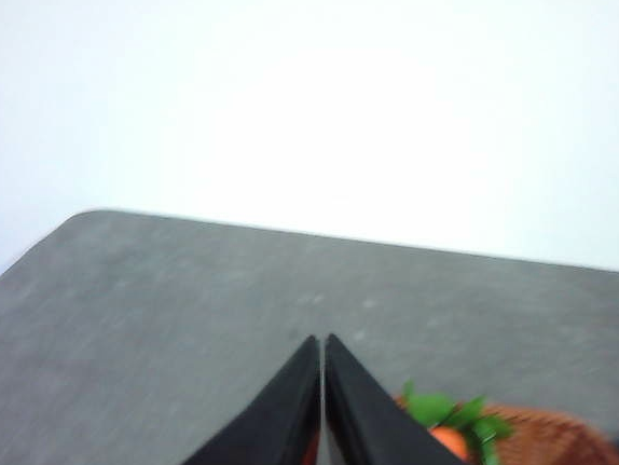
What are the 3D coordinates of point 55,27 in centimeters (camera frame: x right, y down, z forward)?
(-35.0, -28.3, 69.1)

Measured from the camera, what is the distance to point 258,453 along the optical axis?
7.6 cm

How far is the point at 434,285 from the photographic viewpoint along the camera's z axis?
71.2 centimetres

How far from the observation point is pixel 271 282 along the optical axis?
0.661m

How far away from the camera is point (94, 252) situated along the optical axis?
2.212ft

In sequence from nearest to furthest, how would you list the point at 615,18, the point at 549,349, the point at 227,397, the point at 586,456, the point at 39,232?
the point at 586,456
the point at 227,397
the point at 549,349
the point at 615,18
the point at 39,232

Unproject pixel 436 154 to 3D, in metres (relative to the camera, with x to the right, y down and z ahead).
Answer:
(0.198, -0.121, 0.758)

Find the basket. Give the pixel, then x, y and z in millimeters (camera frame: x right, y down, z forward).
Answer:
[552, 446], at (196, 173, 391)

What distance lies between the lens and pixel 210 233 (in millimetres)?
776

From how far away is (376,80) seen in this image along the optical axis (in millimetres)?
713

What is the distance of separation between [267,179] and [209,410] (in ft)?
1.355

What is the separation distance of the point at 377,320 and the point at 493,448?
0.822 ft

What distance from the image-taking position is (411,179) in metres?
0.776

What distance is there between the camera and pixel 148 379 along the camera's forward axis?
471 mm

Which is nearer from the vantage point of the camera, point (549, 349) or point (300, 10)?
point (549, 349)

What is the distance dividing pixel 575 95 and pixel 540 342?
1.226 feet

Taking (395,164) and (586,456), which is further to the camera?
(395,164)

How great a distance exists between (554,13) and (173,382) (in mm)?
676
